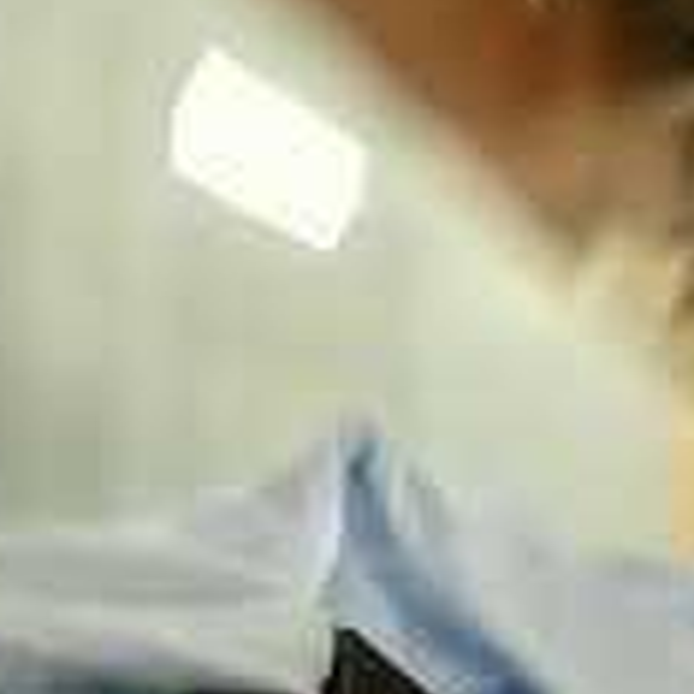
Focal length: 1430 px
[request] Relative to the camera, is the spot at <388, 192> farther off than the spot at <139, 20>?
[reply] Yes
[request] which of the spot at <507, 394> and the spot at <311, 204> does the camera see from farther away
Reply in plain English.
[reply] the spot at <507, 394>
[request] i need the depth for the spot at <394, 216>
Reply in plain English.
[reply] Looks like 95.0 cm.
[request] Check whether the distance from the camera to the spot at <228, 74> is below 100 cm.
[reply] Yes
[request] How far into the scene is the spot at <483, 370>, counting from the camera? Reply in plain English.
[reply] Roughly 108.3 cm from the viewpoint.
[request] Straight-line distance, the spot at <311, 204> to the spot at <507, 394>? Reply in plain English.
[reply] Straight line: 35.5 cm.
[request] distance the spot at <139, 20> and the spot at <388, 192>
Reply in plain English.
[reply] The distance is about 31.3 cm.
